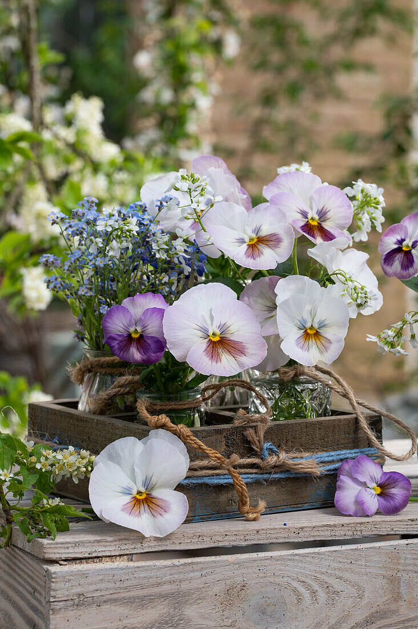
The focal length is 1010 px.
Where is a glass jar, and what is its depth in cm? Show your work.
Location: (291, 397)
Edge pixels: (249, 393), (330, 401)
Apparent span = sqrt((330 - 249)**2 + (401 - 393)**2) = 81 px
Physical span ~ 5.5 cm
Depth = focal length * physical span / apparent span = 1010 * 5.5 / 81 = 68.6 cm
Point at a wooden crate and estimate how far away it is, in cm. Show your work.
Location: (220, 440)
Edge pixels: (29, 430), (378, 438)
Apparent span = sqrt((378 - 29)**2 + (438 - 430)**2) = 349 px
Physical span ~ 22.8 cm
Depth = focal length * physical span / apparent span = 1010 * 22.8 / 349 = 66.0 cm
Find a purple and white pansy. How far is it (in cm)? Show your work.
Location: (213, 331)
Edge pixels: (170, 306), (262, 359)
Apparent span = sqrt((262 - 170)**2 + (359 - 306)**2) = 106 px
Physical span ~ 6.3 cm
Depth = focal length * physical span / apparent span = 1010 * 6.3 / 106 = 60.0 cm
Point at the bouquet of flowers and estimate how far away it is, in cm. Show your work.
Location: (236, 281)
Edge pixels: (50, 286), (367, 256)
Apparent span = sqrt((367 - 50)**2 + (286 - 256)**2) = 318 px
Physical span ~ 20.2 cm
Depth = focal length * physical span / apparent span = 1010 * 20.2 / 318 = 64.2 cm
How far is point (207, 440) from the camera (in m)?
0.627
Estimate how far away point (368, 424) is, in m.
0.686
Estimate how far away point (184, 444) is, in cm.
61.6
